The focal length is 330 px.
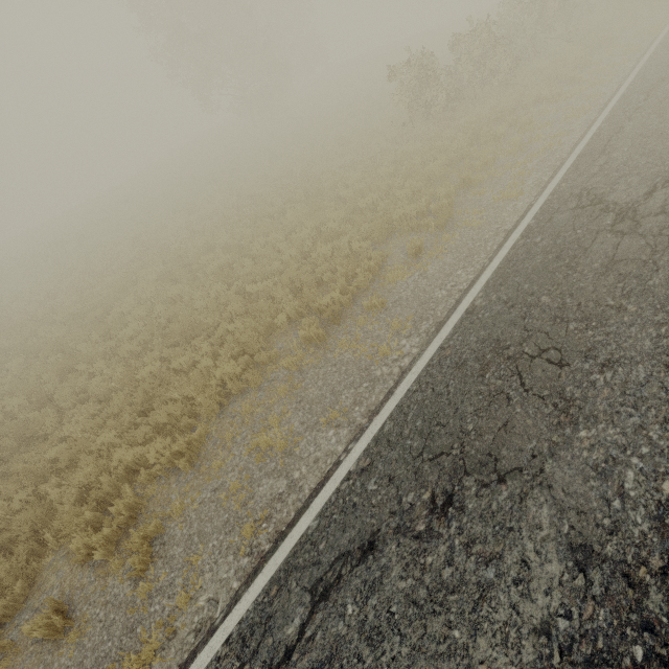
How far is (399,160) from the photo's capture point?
13.0 m

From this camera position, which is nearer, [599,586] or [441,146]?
[599,586]

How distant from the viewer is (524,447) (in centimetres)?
412

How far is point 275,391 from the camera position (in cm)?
666

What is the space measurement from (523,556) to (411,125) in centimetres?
1647

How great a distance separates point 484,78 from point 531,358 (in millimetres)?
16438

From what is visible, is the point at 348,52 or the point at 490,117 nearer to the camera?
the point at 490,117

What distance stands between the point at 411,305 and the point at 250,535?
5031mm

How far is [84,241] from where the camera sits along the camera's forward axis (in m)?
22.2

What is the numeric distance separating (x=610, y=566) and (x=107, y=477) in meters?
7.51

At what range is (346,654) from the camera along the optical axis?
11.1 ft

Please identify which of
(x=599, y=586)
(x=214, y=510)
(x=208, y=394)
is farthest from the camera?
(x=208, y=394)

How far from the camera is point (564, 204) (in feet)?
24.1

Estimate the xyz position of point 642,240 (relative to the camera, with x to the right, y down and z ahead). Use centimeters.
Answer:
(530, -161, 576)

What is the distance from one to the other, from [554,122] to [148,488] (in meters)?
15.1

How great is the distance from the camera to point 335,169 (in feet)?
48.3

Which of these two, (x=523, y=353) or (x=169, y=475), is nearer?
(x=523, y=353)

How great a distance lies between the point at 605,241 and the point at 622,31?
55.1 feet

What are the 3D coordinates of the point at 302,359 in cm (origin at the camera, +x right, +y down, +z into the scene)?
(-67, 52, 702)

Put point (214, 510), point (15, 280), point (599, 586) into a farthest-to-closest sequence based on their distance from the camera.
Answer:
1. point (15, 280)
2. point (214, 510)
3. point (599, 586)

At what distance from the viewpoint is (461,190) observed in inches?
387

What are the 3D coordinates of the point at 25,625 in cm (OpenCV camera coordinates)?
(-434, 409, 470)

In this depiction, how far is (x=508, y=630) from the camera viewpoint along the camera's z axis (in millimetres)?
3068
